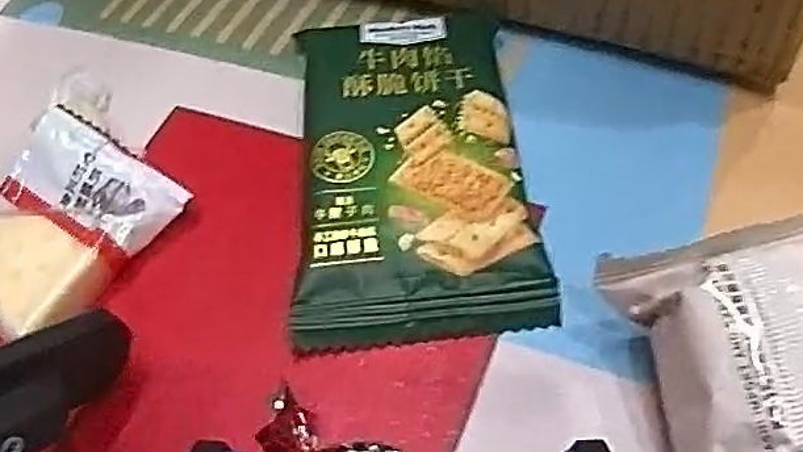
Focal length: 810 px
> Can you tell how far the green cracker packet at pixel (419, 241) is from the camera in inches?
The estimated depth of the green cracker packet at pixel (419, 241) from the camera is 6.4 inches.
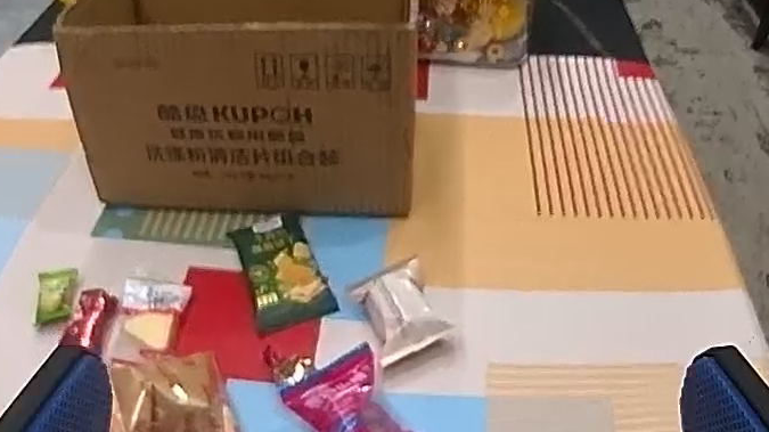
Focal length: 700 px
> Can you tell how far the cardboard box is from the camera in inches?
The estimated depth of the cardboard box from the camera is 16.6 inches.
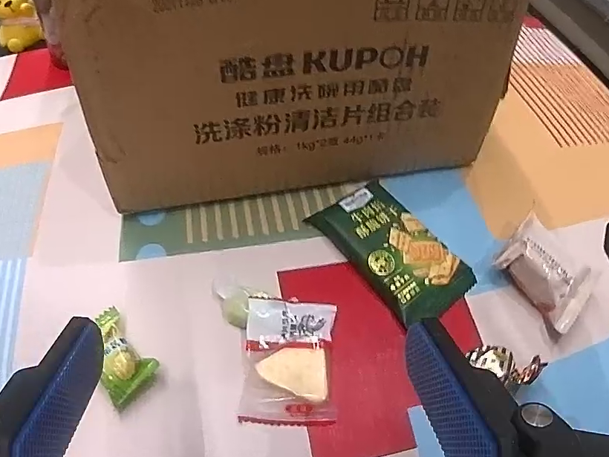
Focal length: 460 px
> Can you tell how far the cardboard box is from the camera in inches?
The estimated depth of the cardboard box from the camera is 7.5 inches.
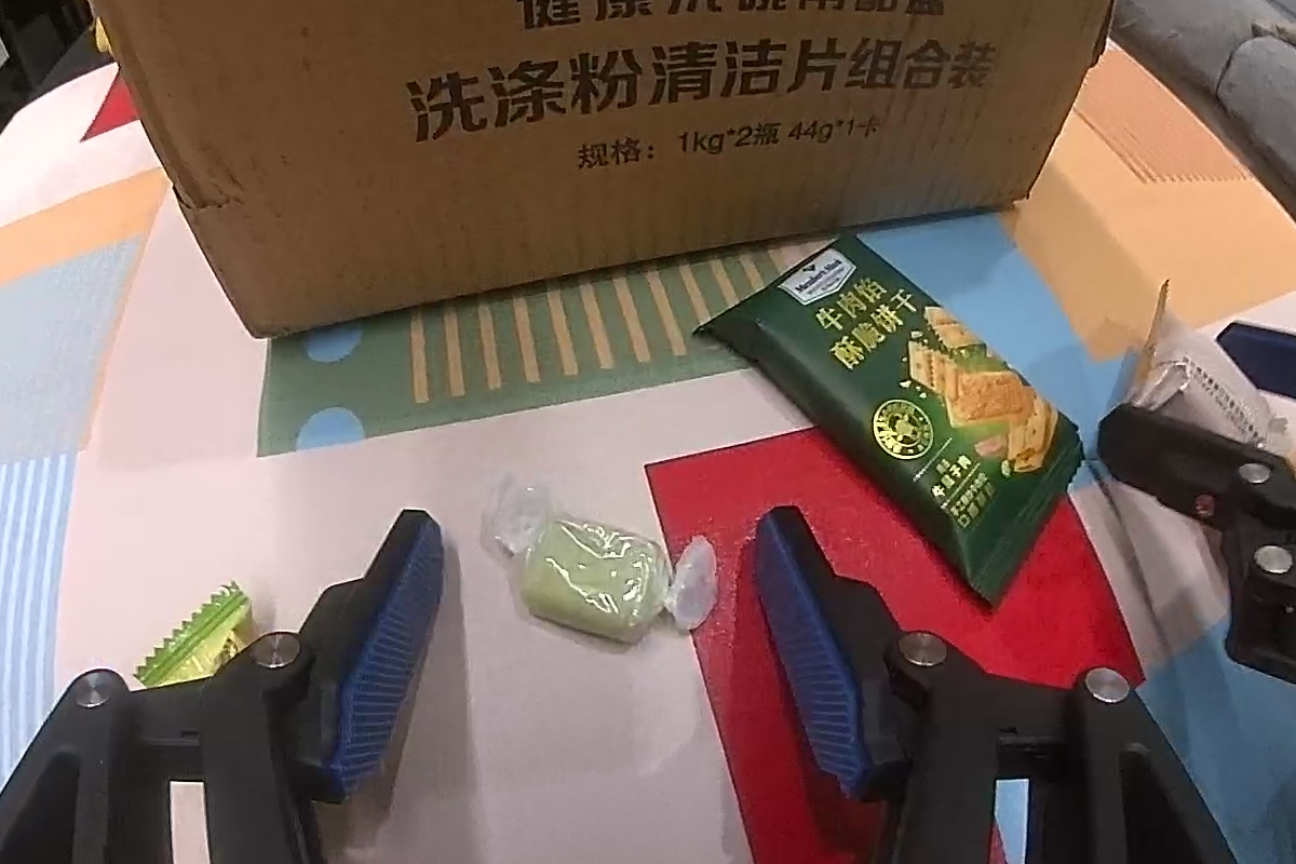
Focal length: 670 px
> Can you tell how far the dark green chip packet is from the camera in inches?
The estimated depth of the dark green chip packet from the camera is 5.3 inches.
